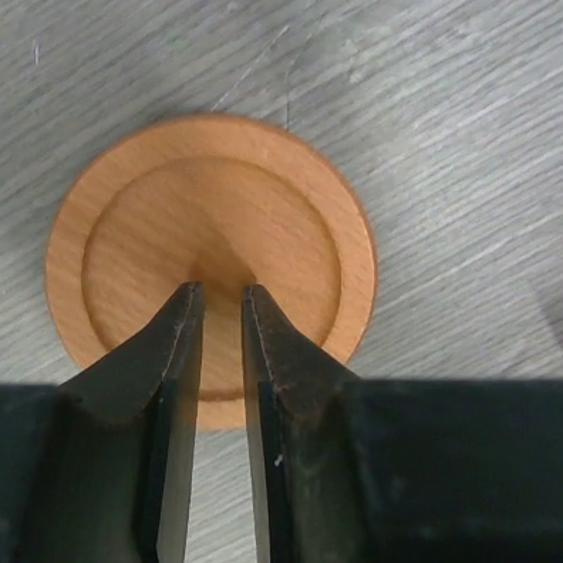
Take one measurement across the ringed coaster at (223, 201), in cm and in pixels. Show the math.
Physical size ≈ 8.8 cm
Edge pixels: (71, 189), (359, 340)
Apparent size = √((359 - 71)² + (340 - 189)²) = 325 px
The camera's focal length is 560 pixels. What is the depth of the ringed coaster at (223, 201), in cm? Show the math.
Distance = focal length × physical size / apparent size = 560 × 8.8 / 325 = 15.2 cm
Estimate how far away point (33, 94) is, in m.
0.143
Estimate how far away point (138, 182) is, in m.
0.144
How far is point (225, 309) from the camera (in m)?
0.153
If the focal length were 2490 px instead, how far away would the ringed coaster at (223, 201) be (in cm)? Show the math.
Distance = focal length × physical size / apparent size = 2490 × 8.8 / 325 = 67.4 cm
